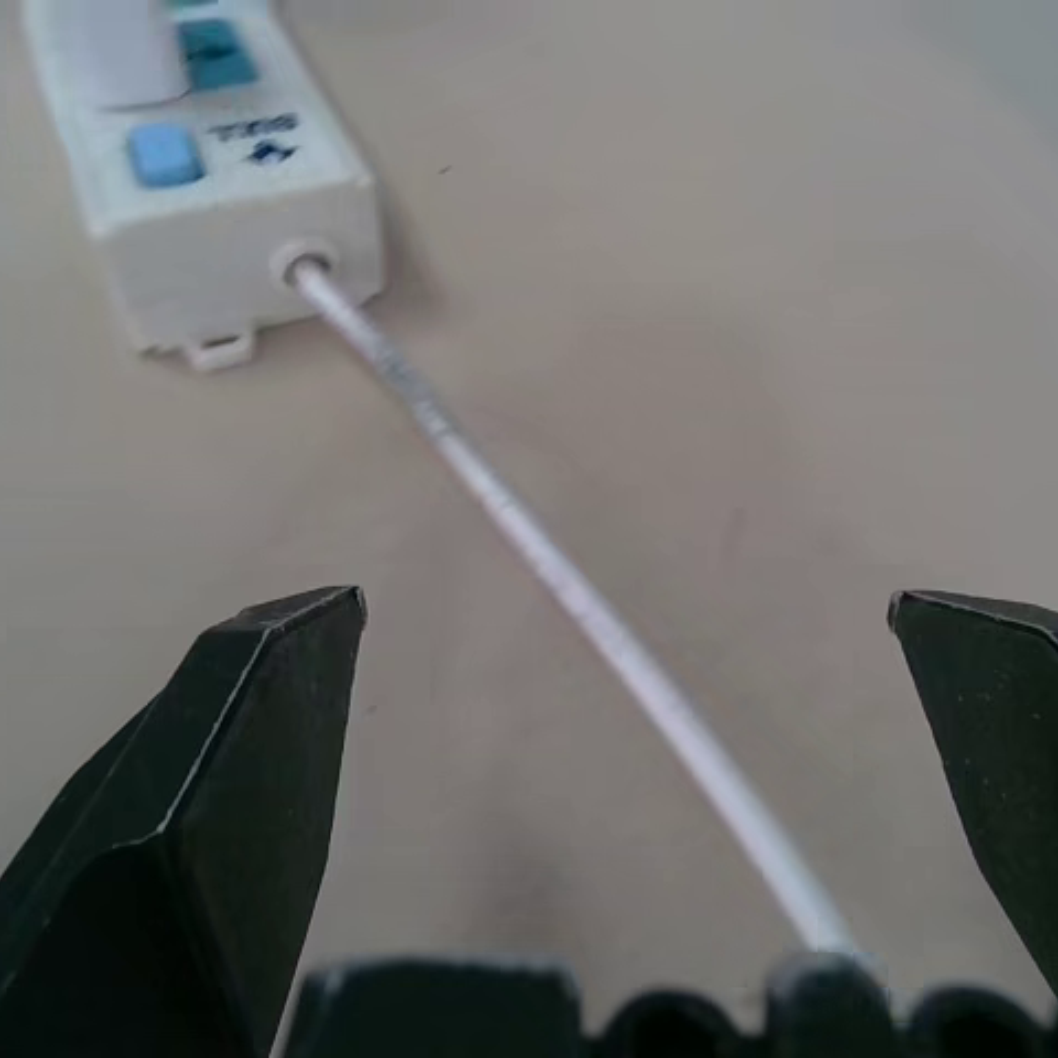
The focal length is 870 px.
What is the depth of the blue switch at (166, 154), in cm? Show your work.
Physical span ≈ 1.3 cm
Edge pixels: (131, 163), (195, 147)
Span in pixels = √((195 − 131)² + (163 − 147)²) = 66 px
Distance from the camera = focal length × physical span ÷ span in pixels = 870 × 1.3 ÷ 66 = 17.1 cm
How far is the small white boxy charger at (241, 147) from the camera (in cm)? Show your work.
Physical span ≈ 6.0 cm
Edge pixels: (78, 198), (335, 119)
Span in pixels = √((335 − 78)² + (198 − 119)²) = 269 px
Distance from the camera = focal length × physical span ÷ span in pixels = 870 × 6.0 ÷ 269 = 19.4 cm
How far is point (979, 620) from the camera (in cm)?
8.4
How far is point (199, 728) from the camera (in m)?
0.065
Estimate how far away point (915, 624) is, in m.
0.100
